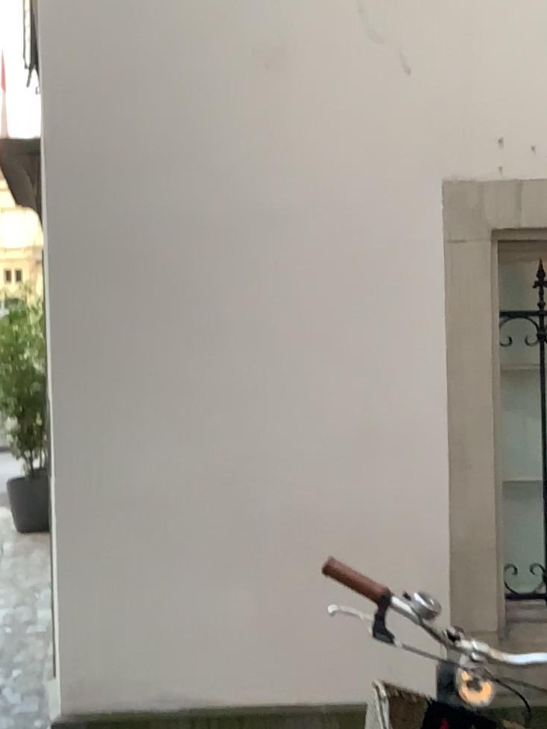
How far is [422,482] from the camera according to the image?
12.1 ft

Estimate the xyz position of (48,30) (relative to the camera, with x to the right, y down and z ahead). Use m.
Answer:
(-0.69, -1.02, 3.59)

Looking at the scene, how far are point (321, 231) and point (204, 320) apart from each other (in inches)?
17.6

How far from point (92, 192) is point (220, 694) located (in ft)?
5.16

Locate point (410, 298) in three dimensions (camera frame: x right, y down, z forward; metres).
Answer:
(0.42, -0.20, 3.66)

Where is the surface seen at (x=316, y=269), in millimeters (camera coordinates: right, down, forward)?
(128, -286, 3624)

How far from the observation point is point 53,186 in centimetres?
356

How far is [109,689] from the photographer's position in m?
3.62

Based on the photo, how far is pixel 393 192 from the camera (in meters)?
3.64

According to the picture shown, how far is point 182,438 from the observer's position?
11.9 ft

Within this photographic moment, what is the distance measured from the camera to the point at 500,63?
3.65 metres

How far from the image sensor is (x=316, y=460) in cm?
366

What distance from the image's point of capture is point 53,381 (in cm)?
359

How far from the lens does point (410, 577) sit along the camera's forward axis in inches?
145
